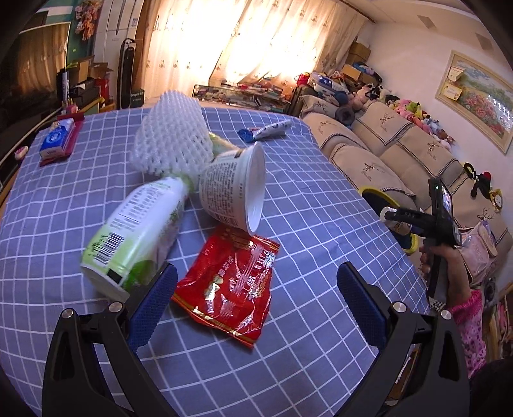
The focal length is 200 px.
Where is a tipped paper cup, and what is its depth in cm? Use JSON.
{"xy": [234, 189], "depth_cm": 17.0}
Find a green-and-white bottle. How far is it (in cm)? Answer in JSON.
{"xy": [135, 231], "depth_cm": 11.6}
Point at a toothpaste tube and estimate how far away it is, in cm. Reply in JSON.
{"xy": [266, 130], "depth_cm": 37.8}
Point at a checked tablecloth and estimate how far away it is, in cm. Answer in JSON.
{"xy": [321, 225], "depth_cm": 25.9}
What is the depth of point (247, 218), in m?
0.177
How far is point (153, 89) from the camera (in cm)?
205.5
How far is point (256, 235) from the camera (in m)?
0.209
